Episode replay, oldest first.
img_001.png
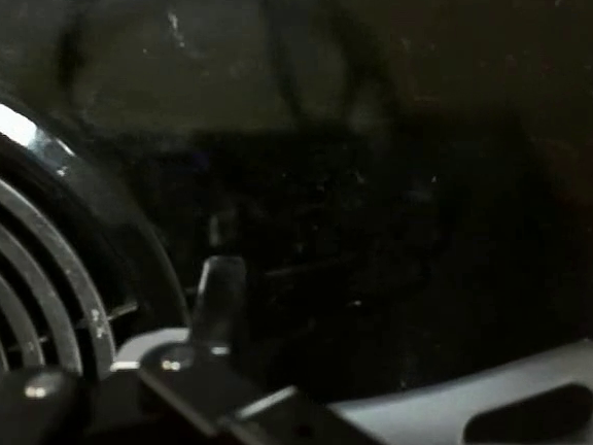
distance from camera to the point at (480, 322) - 27.8 cm
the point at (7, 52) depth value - 25.8 cm
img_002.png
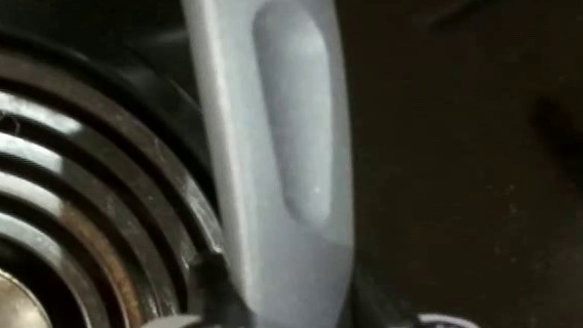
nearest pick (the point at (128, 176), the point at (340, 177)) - The point at (340, 177)
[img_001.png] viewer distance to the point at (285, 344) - 27.3 cm
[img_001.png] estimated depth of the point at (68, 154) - 25.8 cm
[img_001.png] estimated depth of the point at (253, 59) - 26.4 cm
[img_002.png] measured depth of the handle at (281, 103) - 17.1 cm
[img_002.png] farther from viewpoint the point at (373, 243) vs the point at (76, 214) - The point at (373, 243)
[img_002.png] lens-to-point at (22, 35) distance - 22.6 cm
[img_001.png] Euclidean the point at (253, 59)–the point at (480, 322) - 12.6 cm
